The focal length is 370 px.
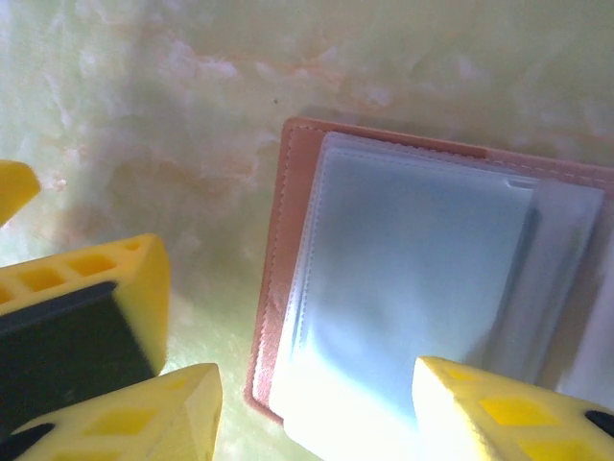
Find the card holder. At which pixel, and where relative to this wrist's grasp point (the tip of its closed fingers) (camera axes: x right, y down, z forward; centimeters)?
(273, 288), offset (-1.4, -1.6, 4.0)

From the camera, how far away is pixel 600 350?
80mm

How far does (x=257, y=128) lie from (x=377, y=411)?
0.321 feet

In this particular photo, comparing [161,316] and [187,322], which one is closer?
[161,316]

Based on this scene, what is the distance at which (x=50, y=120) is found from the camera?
7.67 inches

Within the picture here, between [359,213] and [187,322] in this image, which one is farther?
[187,322]

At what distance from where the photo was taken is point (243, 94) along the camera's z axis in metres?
0.129

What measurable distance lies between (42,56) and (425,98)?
7.86 inches

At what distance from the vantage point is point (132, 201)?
0.550 ft

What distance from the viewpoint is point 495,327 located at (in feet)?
0.293

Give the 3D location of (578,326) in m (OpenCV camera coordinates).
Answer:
(0.061, 0.022, 0.084)

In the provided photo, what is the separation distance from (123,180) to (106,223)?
2.6 cm

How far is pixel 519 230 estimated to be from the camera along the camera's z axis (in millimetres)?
84

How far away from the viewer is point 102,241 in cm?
18.4

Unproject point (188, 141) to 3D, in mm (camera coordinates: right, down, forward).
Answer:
(-47, -35, 145)

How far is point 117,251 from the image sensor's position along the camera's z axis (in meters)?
0.105

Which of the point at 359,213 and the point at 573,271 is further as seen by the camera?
the point at 359,213

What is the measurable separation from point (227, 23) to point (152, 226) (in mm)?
88
